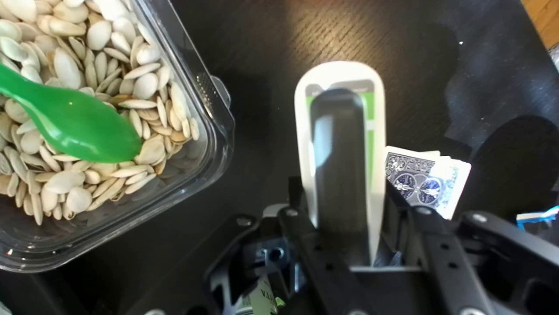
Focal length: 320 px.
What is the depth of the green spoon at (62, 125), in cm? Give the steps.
Actual size ≈ 3.1 cm
Edge pixels: (55, 148), (75, 90)
Size in the image = √((75 − 55)² + (148 − 90)²) = 61 px
Distance from the camera = focal length × actual size ÷ size in the image = 320 × 3.1 ÷ 61 = 16.3 cm
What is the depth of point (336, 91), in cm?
14.1
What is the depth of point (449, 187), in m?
0.291
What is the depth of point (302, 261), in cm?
9.2
